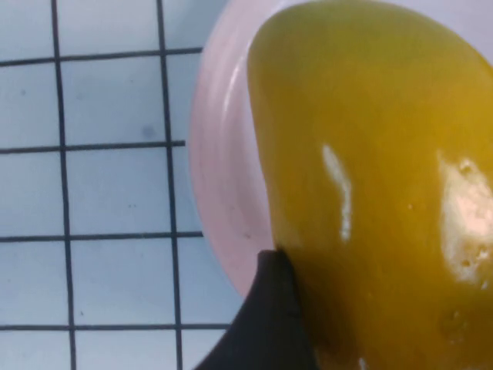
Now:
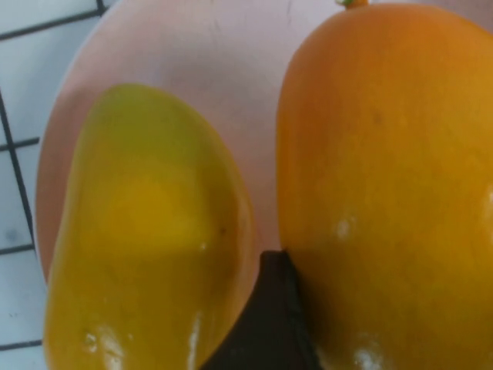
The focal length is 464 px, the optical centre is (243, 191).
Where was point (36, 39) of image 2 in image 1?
out of view
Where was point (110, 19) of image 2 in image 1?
out of view
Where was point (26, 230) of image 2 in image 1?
[162, 129]
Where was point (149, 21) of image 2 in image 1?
out of view
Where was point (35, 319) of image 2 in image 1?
[153, 213]
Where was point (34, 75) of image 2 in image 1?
out of view
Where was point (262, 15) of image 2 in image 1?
out of view
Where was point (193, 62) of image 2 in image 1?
out of view
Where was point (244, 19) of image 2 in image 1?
out of view
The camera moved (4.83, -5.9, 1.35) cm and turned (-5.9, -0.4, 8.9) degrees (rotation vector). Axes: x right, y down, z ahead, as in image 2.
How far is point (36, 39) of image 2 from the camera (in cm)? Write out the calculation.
In image 1: out of view, so can't triangulate
Depth by eye: about 18.2 cm
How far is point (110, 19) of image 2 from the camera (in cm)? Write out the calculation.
In image 1: out of view, so can't triangulate
Depth by eye: about 17.6 cm
